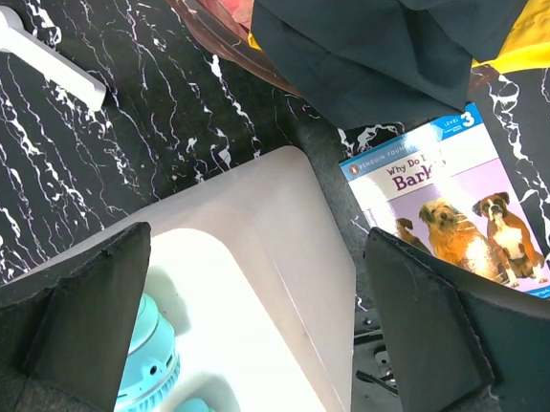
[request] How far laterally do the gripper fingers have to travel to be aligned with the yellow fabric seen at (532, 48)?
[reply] 19.2 cm right, more or less.
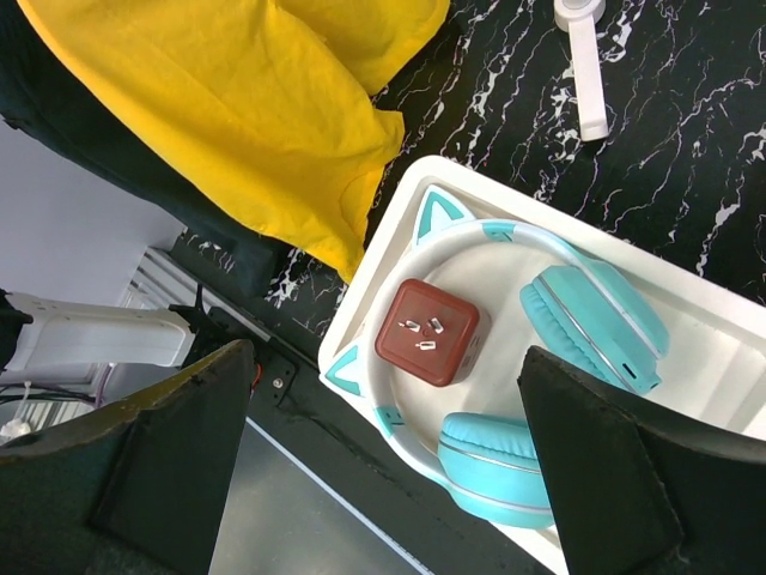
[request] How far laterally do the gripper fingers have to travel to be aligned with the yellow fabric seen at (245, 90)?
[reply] 14.4 cm left, more or less.
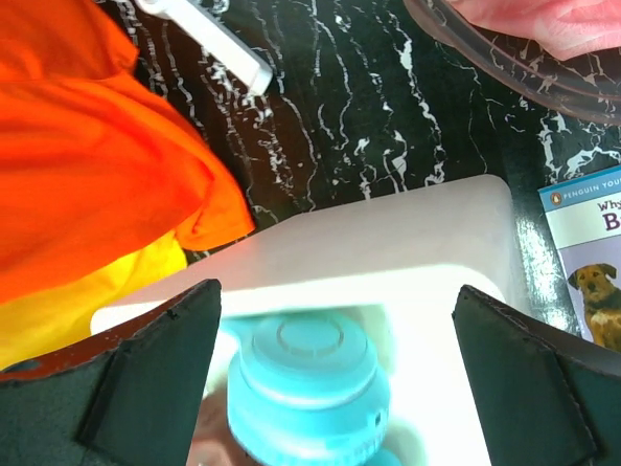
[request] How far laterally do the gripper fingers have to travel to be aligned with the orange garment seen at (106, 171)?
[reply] 25.1 cm left, more or less.
